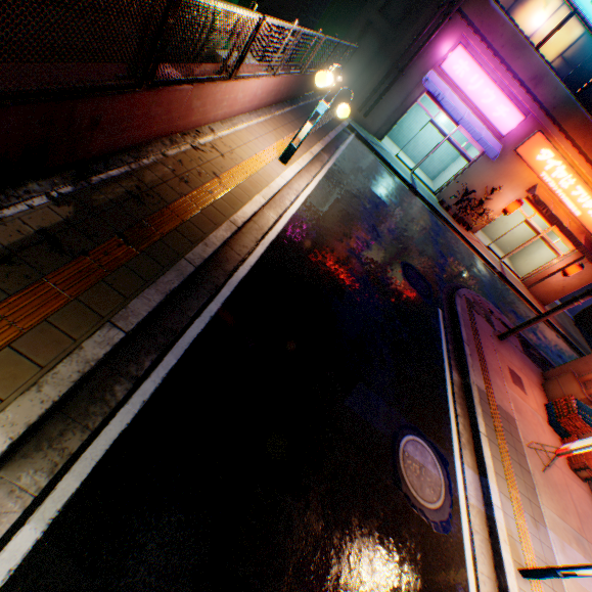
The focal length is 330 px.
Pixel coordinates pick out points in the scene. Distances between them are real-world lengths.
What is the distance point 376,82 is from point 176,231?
50.8ft

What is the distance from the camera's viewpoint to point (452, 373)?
783 centimetres

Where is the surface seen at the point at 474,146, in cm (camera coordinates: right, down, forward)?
(909, -761, 1624)

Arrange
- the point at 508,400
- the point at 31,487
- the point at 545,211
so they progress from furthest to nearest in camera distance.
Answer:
the point at 545,211
the point at 508,400
the point at 31,487

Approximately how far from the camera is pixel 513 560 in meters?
5.13

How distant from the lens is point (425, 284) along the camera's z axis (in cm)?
1011

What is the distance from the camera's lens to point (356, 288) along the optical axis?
24.0ft

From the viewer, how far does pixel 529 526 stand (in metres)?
5.90

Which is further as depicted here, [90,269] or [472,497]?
[472,497]

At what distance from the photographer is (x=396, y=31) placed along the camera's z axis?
14.6 m

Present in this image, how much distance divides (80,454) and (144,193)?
133 inches

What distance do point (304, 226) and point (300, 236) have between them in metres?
0.48

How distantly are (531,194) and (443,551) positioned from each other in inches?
677

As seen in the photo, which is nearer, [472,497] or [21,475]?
[21,475]

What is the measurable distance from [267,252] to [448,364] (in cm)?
530

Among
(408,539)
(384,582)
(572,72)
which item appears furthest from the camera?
(572,72)

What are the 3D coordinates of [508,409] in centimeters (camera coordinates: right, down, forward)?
(530, 280, 815)

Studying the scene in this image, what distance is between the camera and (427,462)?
5516 mm

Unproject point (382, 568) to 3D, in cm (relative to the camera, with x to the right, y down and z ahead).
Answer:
(104, 323, 396)

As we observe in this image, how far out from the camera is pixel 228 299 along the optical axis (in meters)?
4.83

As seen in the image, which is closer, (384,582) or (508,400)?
(384,582)

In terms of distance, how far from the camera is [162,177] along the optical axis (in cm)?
510

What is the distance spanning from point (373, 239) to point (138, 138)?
6.63 meters
